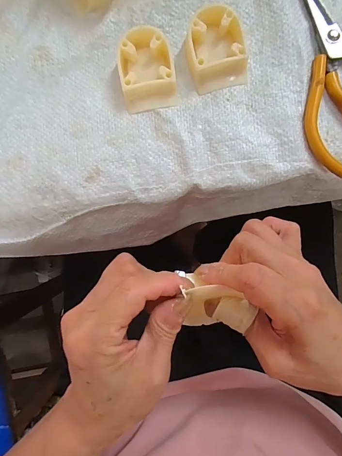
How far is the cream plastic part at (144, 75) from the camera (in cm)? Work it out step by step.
Edge pixels: (146, 25), (146, 111)
True span: about 7.2 cm
Span in the image = 111 - 25 = 86 px
Focal length: about 290 px
Distance from the camera = focal length * true span / span in the image = 290 * 7.2 / 86 = 24.3 cm
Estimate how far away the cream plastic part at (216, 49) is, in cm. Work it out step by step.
Edge pixels: (214, 4), (214, 90)
True span: about 7.2 cm
Span in the image = 90 - 4 = 86 px
Distance from the camera = focal length * true span / span in the image = 290 * 7.2 / 86 = 24.3 cm
